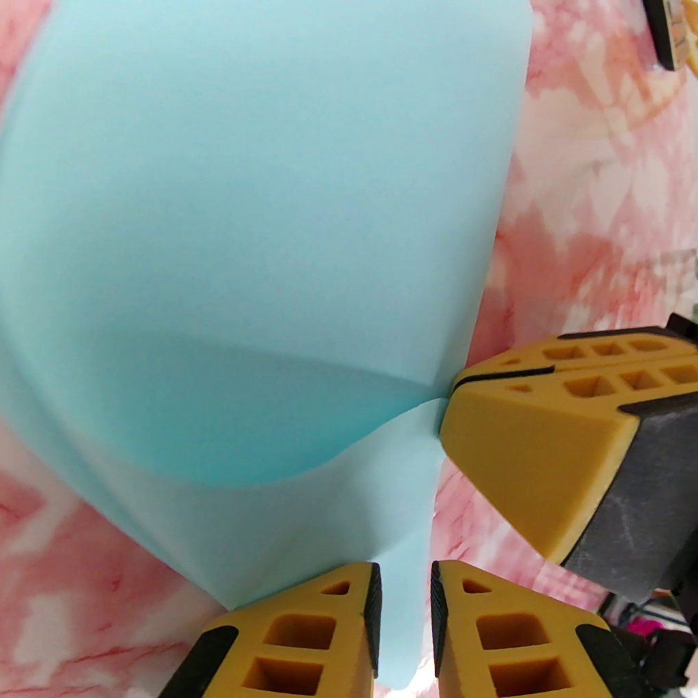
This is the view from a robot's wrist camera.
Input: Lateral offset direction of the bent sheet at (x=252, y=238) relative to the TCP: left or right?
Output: Left.
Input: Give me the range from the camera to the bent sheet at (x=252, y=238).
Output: Approximately 2.5 in.
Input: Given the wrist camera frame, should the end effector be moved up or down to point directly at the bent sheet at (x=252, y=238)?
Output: Up.
